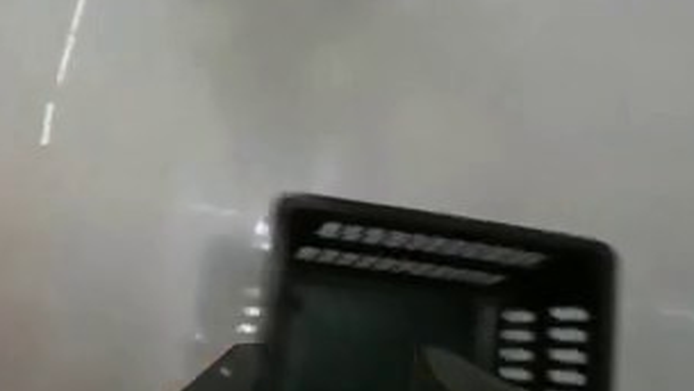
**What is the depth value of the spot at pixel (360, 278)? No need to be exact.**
It's roughly 26 centimetres from the lens.

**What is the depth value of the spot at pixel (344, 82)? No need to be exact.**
It's roughly 28 centimetres from the lens.

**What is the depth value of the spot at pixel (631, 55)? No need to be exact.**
It's roughly 33 centimetres from the lens.

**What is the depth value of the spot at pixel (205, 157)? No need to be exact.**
It's roughly 26 centimetres from the lens.

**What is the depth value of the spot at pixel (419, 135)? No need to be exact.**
It's roughly 29 centimetres from the lens.

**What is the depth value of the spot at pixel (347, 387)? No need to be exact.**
It's roughly 25 centimetres from the lens.

